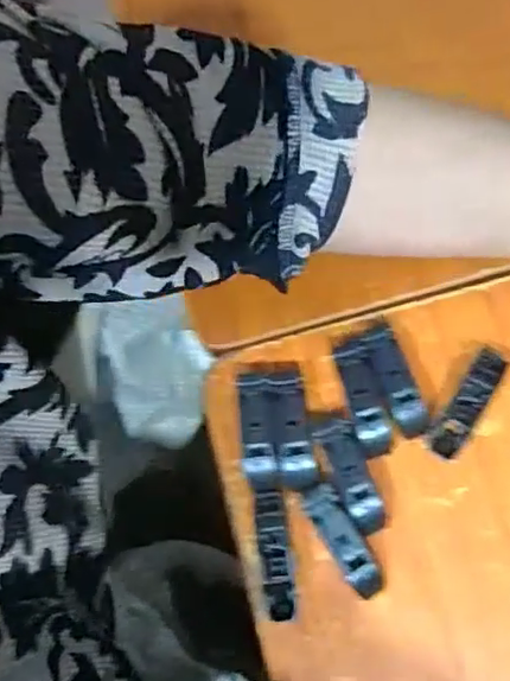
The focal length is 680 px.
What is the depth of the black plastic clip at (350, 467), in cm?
31.9
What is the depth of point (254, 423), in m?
0.317
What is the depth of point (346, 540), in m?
0.302
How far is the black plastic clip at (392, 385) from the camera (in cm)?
32.7
